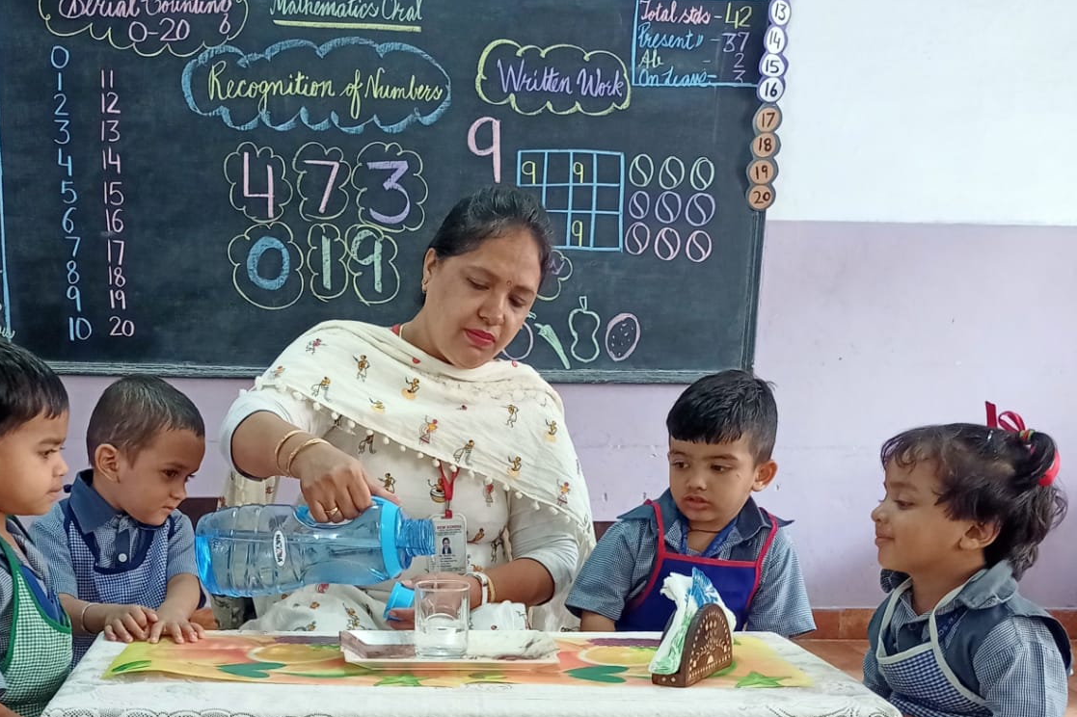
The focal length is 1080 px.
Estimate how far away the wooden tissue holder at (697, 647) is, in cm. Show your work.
Edges: (720, 606), (663, 686)
Real size ≈ 11.5 cm
Size in the image = √((720 − 663)² + (686 − 606)²) = 98 px
Depth = focal length × real size / size in the image = 1080 × 11.5 / 98 = 126.7 cm
